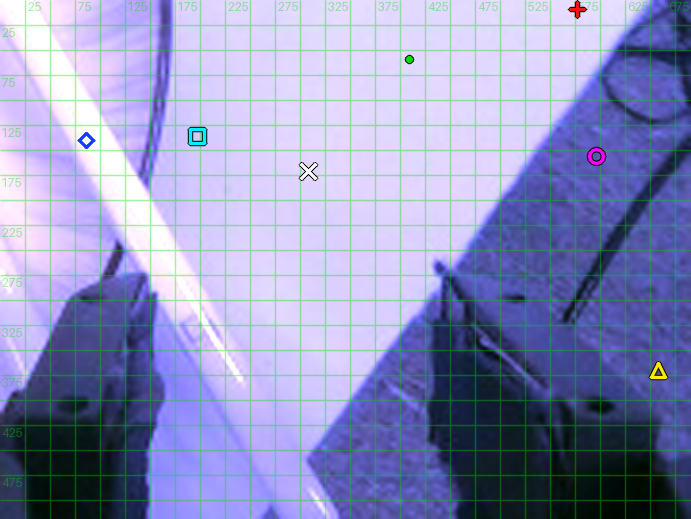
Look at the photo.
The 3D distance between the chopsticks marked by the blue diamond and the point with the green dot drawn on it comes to 69 mm.
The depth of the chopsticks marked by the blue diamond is 129 mm.
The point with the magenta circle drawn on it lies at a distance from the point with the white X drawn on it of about 790 mm.
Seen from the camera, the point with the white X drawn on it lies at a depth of 163 mm.
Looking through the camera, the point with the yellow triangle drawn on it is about 920 mm away.
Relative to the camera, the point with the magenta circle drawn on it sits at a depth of 904 mm.
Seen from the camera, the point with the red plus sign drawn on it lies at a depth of 179 mm.
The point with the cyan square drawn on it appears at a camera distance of 158 mm.
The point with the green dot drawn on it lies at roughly 169 mm from the camera.
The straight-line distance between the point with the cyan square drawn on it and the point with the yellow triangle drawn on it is 851 mm.
